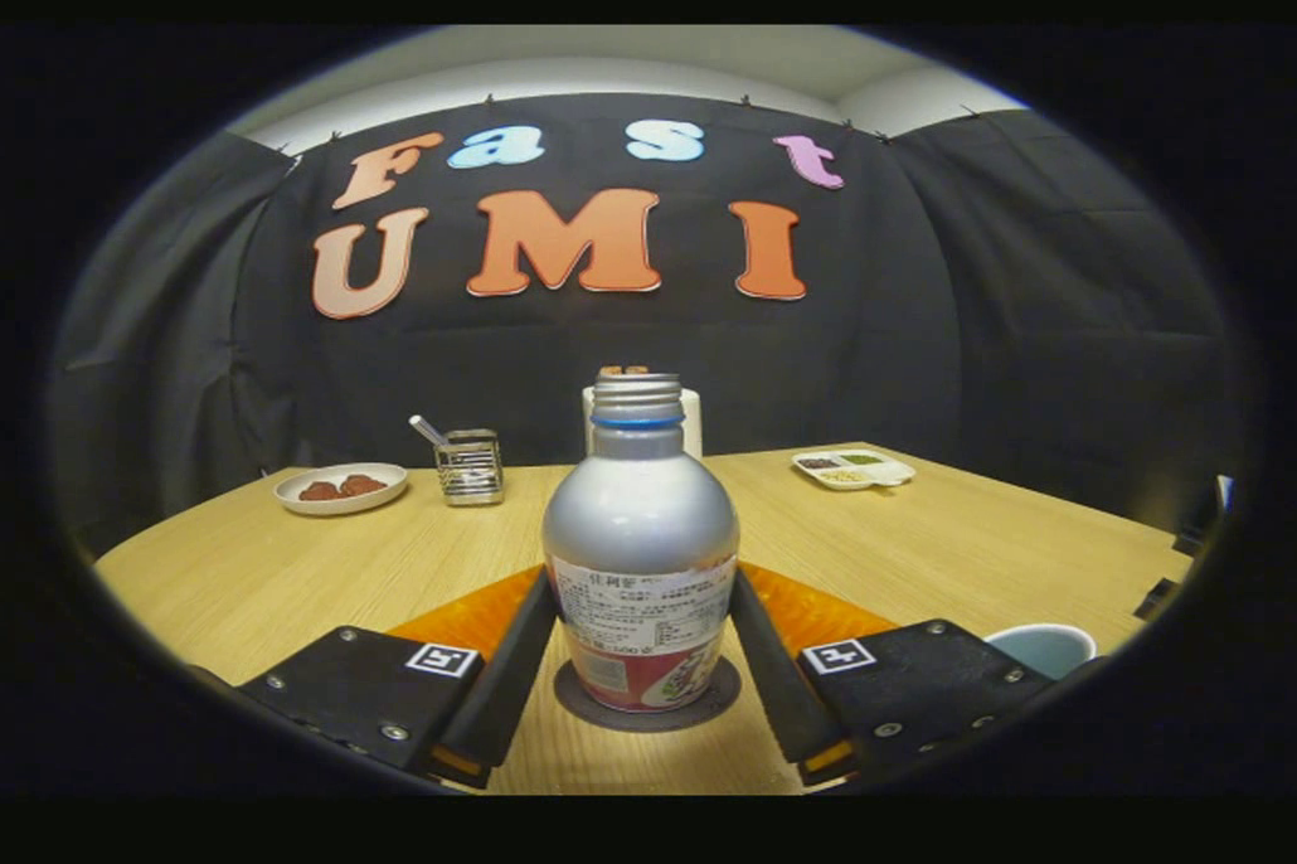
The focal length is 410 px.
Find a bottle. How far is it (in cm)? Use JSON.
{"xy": [640, 551], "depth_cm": 10.2}
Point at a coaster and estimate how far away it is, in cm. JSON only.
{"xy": [646, 710], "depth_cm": 12.5}
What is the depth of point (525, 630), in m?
0.098
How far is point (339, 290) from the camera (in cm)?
65.9
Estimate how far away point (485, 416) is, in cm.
74.1
